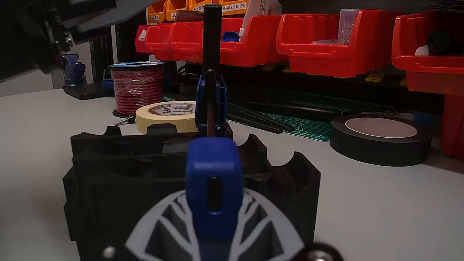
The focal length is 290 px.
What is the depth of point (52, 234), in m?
0.197
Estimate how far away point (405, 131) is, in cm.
30.6
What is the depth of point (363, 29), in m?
0.294
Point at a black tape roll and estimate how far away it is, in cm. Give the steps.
Location: (363, 136)
Edge pixels: (331, 132), (430, 147)
Span in pixels = √((430 - 331)² + (147 - 132)²) = 100 px
Real span ≈ 10.4 cm
Depth = focal length · real span / span in pixels = 290 · 10.4 / 100 = 30.2 cm
